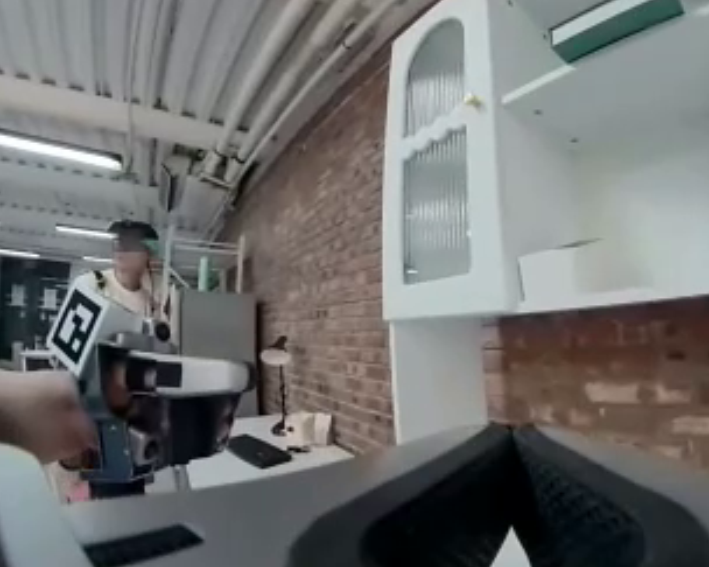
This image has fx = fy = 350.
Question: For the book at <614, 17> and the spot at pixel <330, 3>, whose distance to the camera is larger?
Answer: spot at pixel <330, 3>

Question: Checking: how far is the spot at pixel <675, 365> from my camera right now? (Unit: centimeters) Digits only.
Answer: 43.8

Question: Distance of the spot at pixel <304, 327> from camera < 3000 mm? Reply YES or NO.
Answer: YES

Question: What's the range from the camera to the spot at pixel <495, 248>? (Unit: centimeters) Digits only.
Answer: 44.2

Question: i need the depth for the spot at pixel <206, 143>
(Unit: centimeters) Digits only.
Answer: 328.5

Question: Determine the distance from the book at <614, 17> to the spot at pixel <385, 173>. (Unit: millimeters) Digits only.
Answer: 512

